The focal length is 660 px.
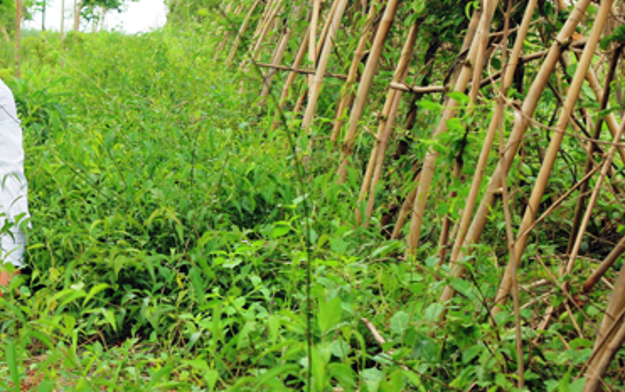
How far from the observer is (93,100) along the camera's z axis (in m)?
4.67

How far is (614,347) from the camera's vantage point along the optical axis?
4.33 feet

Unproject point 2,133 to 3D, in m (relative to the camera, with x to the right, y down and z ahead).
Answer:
(-1.26, -0.25, 2.54)

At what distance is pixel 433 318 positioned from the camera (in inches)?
67.1

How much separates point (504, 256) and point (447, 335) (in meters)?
0.74

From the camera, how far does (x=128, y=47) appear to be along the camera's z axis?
332 inches

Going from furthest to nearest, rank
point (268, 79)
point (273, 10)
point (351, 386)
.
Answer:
point (273, 10)
point (268, 79)
point (351, 386)

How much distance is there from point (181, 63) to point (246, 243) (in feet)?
16.7

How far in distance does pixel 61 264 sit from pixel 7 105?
0.76m

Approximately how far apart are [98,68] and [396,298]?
5233 millimetres

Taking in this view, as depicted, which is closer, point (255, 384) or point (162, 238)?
point (255, 384)

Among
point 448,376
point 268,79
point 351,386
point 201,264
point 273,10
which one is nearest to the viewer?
point 351,386

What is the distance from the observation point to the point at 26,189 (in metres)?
2.42

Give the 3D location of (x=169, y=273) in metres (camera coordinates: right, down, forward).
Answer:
(-0.49, 0.27, 2.24)

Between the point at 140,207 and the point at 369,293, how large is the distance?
1.08 m

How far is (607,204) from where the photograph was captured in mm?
2013

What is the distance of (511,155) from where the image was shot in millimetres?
1753

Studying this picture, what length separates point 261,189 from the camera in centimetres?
284

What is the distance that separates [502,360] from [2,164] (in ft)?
6.32

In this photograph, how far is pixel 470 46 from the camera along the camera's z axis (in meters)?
2.27

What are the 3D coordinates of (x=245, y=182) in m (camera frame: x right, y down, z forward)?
(-0.29, -0.06, 2.81)

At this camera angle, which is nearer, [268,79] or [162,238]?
[162,238]
